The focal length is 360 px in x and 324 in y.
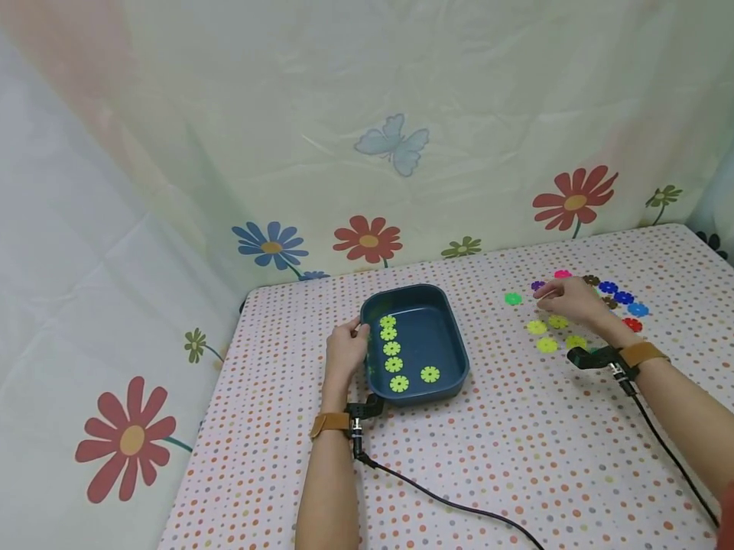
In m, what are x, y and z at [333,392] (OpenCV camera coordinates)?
(-0.048, 0.189, 0.531)

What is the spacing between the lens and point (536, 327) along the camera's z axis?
638 millimetres

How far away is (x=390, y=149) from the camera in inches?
24.18

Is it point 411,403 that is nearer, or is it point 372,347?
point 411,403

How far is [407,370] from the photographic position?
0.64m

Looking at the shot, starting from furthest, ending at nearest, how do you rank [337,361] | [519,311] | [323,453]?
1. [519,311]
2. [337,361]
3. [323,453]

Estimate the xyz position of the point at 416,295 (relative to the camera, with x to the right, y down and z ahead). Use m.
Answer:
(0.106, 0.049, 0.762)

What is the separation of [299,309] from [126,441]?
1.302 feet

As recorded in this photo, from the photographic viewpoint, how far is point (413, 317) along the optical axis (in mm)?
728

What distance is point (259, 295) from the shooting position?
2.985 feet

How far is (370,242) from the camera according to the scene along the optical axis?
799 mm

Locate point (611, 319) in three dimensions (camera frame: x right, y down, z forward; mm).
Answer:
(334, 68, 472)

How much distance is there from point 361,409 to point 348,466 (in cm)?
8.4

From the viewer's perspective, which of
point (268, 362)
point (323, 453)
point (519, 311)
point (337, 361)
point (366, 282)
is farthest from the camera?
point (366, 282)

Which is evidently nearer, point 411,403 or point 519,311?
point 411,403

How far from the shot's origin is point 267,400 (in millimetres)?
683

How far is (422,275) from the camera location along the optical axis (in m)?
0.81

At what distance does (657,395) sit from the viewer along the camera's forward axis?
0.40m

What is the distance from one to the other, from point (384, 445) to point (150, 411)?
1.200 ft

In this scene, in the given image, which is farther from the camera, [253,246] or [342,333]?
[253,246]

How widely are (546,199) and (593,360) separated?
1.218 feet

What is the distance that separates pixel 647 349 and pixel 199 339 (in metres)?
0.74

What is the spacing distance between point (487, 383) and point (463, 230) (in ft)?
1.17
